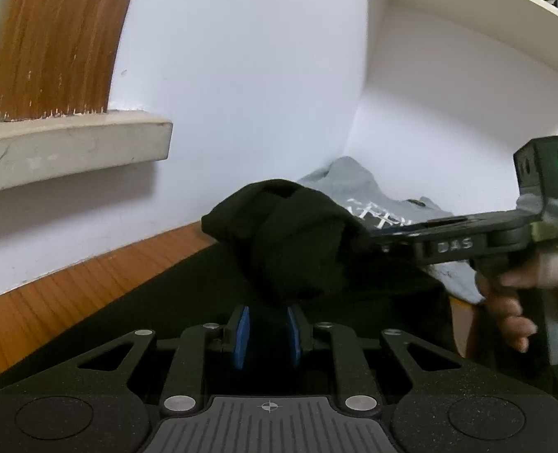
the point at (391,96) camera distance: 23.3 inches
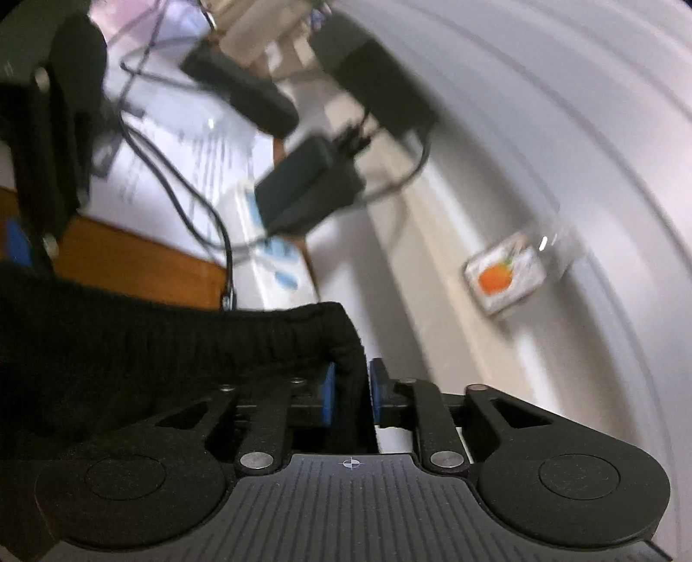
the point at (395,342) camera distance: 9.1 inches
